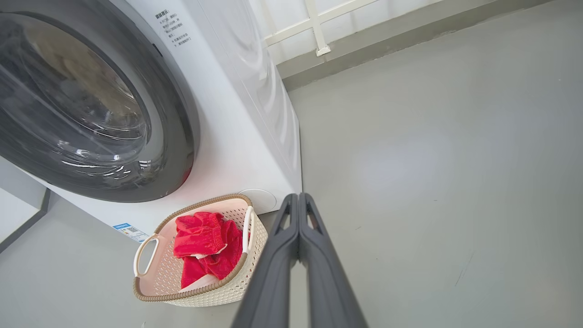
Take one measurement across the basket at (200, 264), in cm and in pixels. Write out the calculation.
Real size: about 23.5 cm
Endpoints: (200, 202), (200, 306)
Size in pixels = 306 - 202 = 104 px
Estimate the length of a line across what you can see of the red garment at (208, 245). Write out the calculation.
Real size: about 14.7 cm
Endpoints: (201, 212), (215, 275)
Size in pixels = sqrt((215 - 201)^2 + (275 - 212)^2) = 65 px
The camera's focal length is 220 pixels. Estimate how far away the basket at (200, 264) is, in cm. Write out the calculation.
Distance from the camera = focal length * real size / size in pixels = 220 * 23.5 / 104 = 49.7 cm
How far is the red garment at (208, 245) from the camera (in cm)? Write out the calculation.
Distance from the camera = focal length * real size / size in pixels = 220 * 14.7 / 65 = 49.8 cm
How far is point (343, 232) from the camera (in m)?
0.510
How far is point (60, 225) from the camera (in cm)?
106.6
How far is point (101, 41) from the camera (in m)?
0.299
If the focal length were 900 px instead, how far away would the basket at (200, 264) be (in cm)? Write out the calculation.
Distance from the camera = focal length * real size / size in pixels = 900 * 23.5 / 104 = 203.4 cm
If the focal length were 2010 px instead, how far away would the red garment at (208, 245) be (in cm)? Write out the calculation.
Distance from the camera = focal length * real size / size in pixels = 2010 * 14.7 / 65 = 454.6 cm
